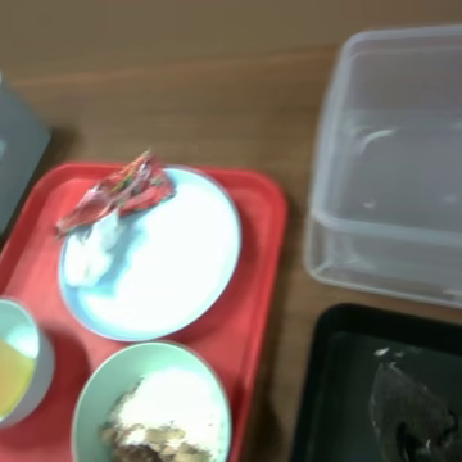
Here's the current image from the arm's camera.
In a left-right flipped copy of this picture, which side would the yellow cup seen at (0,366) be on relative to the red foil wrapper seen at (134,188), left or right? right
After a 90-degree counterclockwise rotation of the image, is the yellow cup seen at (0,366) positioned above or below the red foil wrapper seen at (134,188)? below
